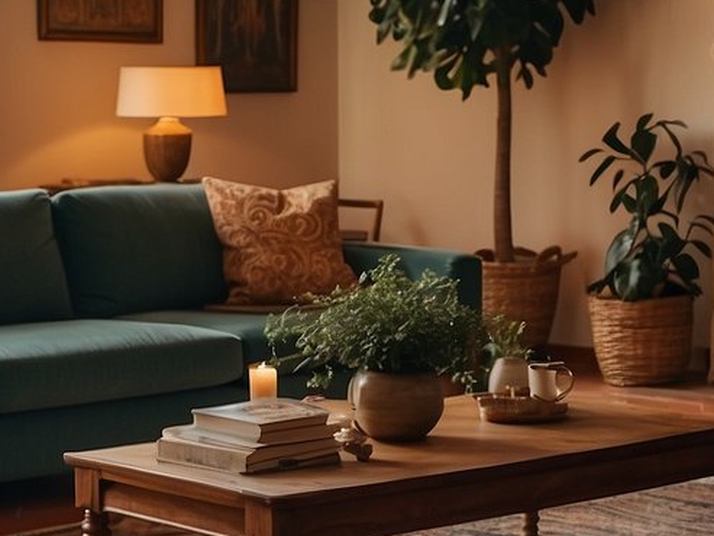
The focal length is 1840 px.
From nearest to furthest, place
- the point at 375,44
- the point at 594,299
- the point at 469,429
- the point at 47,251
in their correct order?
the point at 469,429 → the point at 47,251 → the point at 594,299 → the point at 375,44

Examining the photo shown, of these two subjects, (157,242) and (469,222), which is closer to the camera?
(157,242)

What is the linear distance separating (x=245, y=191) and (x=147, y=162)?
1.59 m

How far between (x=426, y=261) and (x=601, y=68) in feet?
6.67

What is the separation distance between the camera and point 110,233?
586cm

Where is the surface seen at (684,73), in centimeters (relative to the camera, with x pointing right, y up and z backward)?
(128, 76, -738)

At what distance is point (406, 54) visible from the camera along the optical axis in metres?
7.44

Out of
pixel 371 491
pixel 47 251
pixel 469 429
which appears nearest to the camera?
pixel 371 491

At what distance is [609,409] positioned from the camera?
445cm

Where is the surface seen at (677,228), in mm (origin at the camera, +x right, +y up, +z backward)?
(1260, 158, -7448)

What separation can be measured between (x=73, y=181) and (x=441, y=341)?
3.85 m

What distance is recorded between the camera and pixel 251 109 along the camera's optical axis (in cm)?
833

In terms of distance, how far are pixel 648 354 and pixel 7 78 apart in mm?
2756

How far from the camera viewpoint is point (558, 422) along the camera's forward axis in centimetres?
422

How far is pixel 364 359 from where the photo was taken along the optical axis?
12.7 feet

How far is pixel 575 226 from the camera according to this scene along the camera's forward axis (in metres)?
7.83

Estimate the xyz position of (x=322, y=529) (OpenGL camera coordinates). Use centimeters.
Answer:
(-7, -49, -344)

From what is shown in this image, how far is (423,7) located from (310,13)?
1309 millimetres

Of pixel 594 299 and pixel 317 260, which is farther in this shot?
pixel 594 299

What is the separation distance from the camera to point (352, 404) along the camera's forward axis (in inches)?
156

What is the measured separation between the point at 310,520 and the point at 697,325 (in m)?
4.25

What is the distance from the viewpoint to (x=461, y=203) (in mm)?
8231

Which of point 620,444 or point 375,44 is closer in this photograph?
point 620,444
